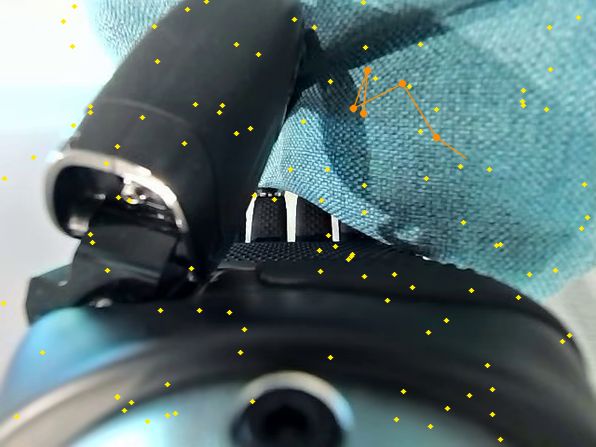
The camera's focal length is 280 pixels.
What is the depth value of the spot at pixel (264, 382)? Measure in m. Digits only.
0.046
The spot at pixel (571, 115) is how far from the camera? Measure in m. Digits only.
0.062
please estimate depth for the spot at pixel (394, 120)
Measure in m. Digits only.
0.075
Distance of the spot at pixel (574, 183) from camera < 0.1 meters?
yes
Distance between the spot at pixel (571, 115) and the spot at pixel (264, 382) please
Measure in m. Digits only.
0.084
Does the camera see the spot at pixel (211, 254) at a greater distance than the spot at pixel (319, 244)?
no
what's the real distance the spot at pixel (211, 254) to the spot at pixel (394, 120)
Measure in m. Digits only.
0.058
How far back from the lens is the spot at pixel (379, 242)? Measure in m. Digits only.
0.083
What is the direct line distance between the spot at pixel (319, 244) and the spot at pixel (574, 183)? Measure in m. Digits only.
0.063
